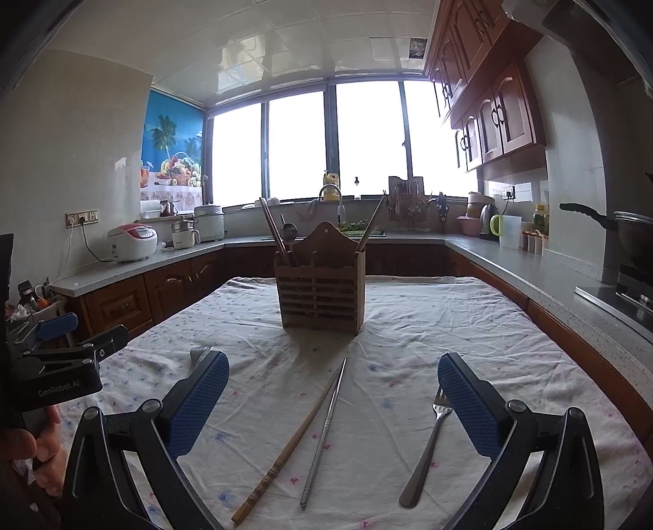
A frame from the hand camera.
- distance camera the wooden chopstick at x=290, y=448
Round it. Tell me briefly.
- Approximately 19 cm.
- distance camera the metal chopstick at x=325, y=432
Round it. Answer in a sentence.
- The metal chopstick at x=325, y=432 sits about 21 cm away.
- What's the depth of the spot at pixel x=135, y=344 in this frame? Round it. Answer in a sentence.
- The spot at pixel x=135, y=344 sits about 36 cm away.
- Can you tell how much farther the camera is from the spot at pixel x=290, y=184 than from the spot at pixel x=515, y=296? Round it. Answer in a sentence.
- The spot at pixel x=290, y=184 is farther by 168 cm.
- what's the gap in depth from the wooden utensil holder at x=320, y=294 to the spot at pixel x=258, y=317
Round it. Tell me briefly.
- Just about 8 cm.
